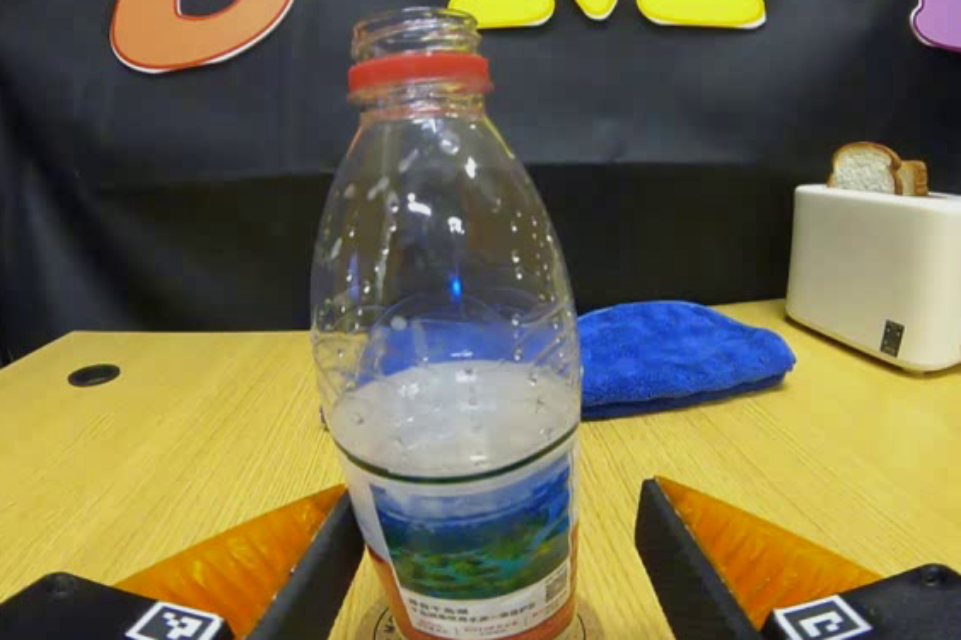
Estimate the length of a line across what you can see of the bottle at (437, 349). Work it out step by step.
Physical size ≈ 5.5 cm
Endpoints: (317, 368), (575, 329)
Apparent size = sqrt((575 - 317)^2 + (368 - 329)^2) = 261 px
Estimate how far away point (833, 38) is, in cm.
47.2
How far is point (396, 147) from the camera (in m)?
0.102
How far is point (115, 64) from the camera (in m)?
0.469
